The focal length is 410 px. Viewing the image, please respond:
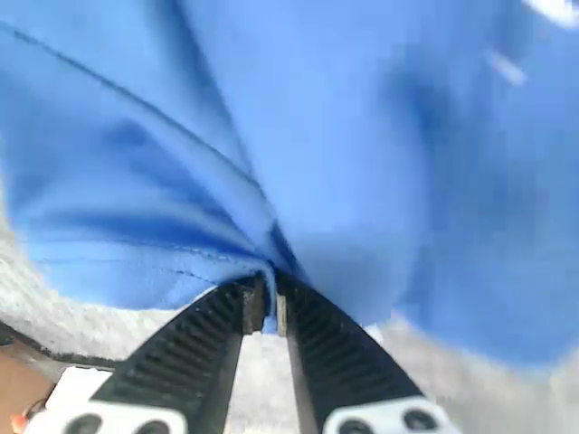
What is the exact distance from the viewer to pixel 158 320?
191mm

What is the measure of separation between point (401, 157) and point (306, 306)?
0.050m

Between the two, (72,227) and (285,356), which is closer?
(72,227)

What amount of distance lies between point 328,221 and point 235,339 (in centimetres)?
4.6

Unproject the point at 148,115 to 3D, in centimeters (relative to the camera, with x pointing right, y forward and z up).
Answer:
(-4.2, 11.6, 2.9)

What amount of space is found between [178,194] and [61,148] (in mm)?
38

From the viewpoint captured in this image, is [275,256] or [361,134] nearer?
[361,134]

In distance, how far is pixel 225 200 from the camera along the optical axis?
0.131 meters

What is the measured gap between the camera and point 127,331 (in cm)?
20.5

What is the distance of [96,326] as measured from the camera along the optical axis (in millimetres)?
208

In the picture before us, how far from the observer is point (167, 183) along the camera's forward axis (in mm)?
132

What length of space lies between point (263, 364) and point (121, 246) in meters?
0.098

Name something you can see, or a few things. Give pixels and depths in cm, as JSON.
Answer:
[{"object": "blue shirt", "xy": [361, 135], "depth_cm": 10.6}]

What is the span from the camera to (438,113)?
97 mm

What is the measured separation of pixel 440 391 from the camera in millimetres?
190

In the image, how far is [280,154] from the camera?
0.116 metres

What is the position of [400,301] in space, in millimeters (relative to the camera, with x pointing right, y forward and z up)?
(37, 147, -30)

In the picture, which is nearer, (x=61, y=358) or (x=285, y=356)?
(x=285, y=356)
